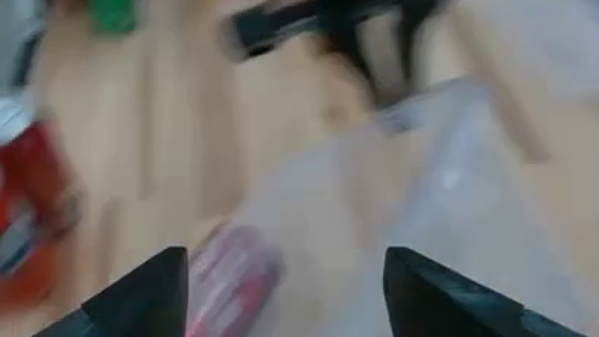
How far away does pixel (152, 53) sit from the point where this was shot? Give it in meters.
0.577 m.

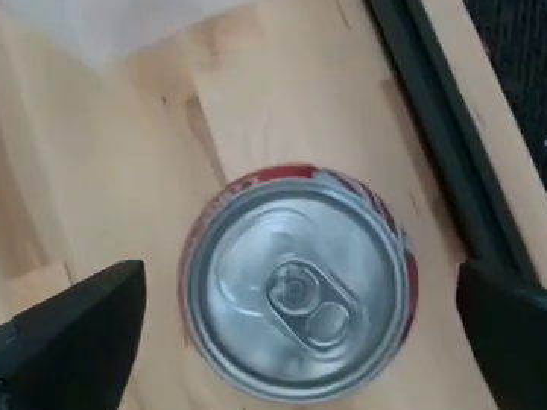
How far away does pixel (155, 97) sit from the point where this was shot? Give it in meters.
0.248 m.

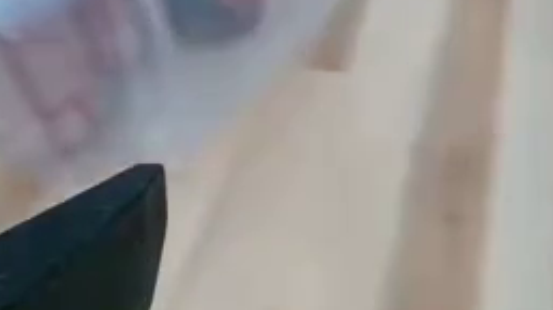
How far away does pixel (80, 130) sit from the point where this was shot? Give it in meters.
0.354 m.

